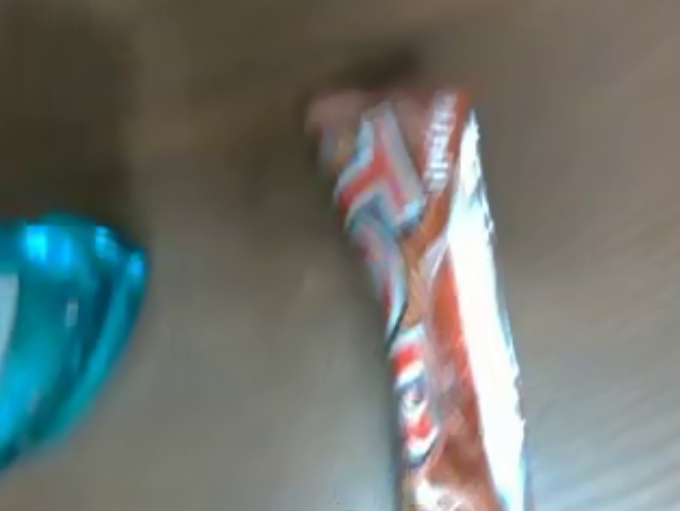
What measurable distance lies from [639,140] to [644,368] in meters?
0.07

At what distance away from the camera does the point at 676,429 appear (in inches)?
8.27

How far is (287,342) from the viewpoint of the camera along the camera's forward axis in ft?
0.73

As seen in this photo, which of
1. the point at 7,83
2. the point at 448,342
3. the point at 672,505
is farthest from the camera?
the point at 7,83

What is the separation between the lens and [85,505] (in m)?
0.22

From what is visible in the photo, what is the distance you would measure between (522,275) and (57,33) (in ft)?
0.54

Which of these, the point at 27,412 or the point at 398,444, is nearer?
the point at 27,412

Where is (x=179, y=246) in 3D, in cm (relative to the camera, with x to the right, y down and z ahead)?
(-5.0, -0.2, 22.5)

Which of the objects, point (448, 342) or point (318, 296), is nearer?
point (448, 342)

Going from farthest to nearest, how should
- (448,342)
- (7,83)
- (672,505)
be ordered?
(7,83) > (672,505) > (448,342)

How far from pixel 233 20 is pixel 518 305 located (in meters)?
0.12

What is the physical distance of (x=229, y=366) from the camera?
0.730ft

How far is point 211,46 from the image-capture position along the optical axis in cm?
22.8

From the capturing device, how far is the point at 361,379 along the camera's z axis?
0.22 metres

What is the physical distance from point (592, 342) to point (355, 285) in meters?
0.08

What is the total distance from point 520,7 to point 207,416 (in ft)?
0.53

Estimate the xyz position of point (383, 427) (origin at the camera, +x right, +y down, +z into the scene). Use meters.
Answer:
(0.014, 0.054, 0.218)

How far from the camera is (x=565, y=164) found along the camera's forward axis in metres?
0.22

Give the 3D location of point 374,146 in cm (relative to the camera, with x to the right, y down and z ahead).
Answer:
(1.0, -2.9, 19.1)

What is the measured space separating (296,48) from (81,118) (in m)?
0.07

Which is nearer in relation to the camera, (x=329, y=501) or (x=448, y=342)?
(x=448, y=342)

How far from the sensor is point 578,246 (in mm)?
215

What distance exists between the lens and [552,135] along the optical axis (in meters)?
0.22
